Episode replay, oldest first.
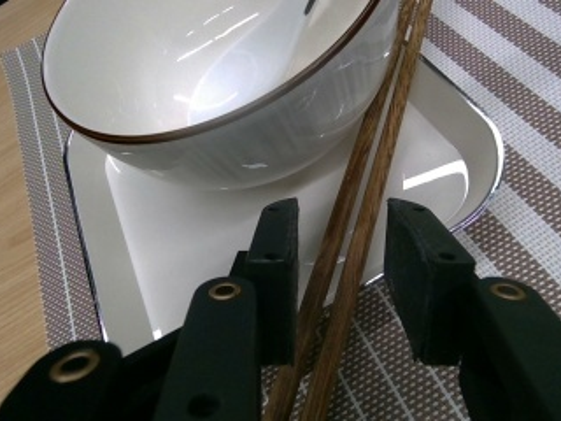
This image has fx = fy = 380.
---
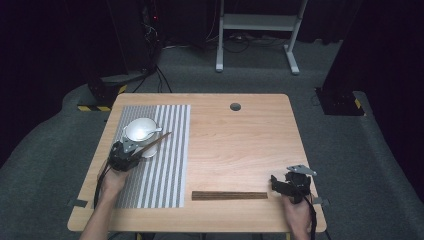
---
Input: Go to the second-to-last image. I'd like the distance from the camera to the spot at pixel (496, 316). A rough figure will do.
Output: 6 cm
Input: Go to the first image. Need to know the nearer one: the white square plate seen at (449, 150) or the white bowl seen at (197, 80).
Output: The white square plate
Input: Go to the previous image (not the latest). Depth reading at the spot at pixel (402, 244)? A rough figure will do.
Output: 9 cm
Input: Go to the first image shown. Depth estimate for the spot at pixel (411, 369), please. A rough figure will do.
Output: 12 cm
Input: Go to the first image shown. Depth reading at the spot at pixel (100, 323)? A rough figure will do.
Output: 14 cm
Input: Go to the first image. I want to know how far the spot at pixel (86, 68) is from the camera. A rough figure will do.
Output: 13 cm
